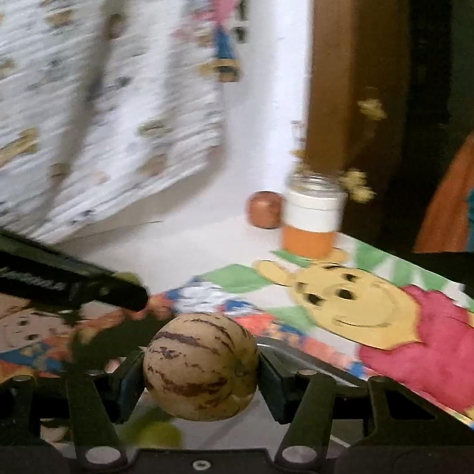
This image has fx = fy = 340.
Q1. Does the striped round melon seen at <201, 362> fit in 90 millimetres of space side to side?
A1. yep

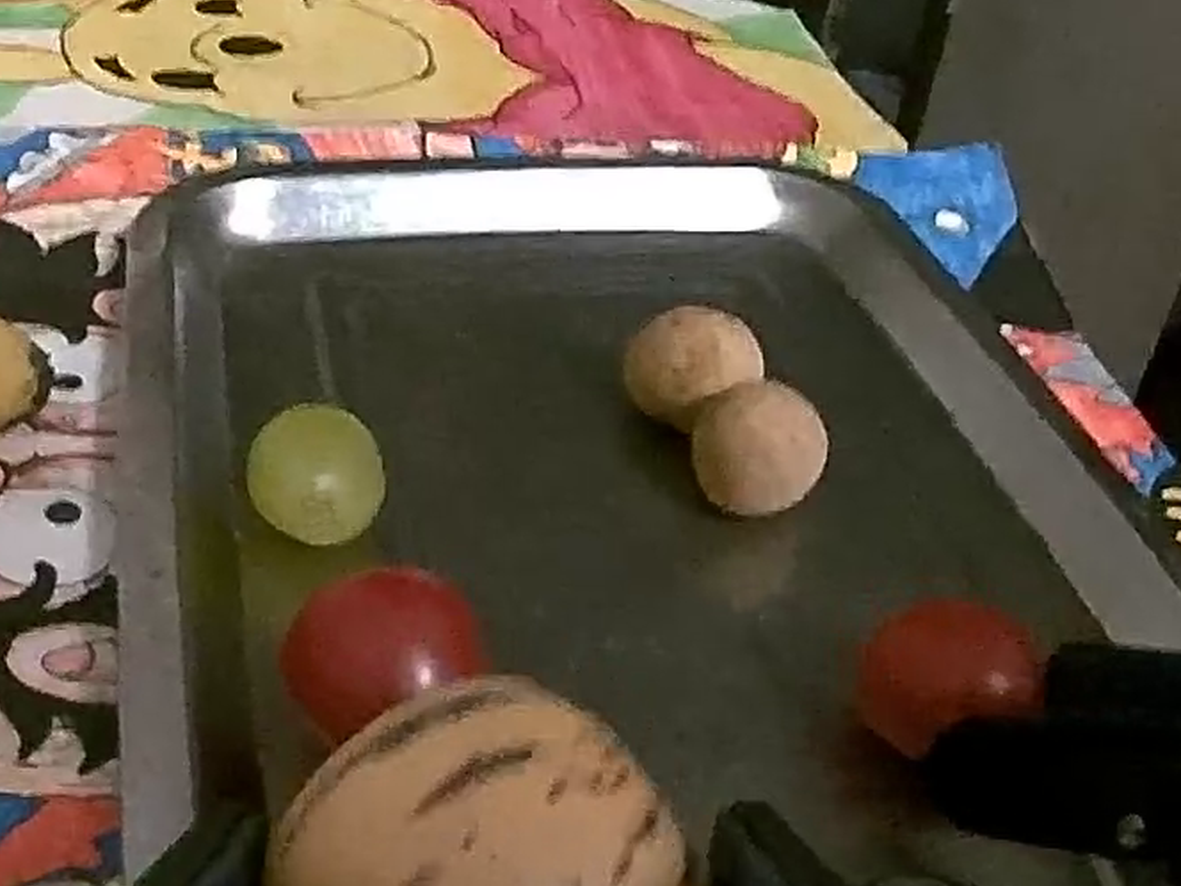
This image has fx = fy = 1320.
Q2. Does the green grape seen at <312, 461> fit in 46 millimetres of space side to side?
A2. yep

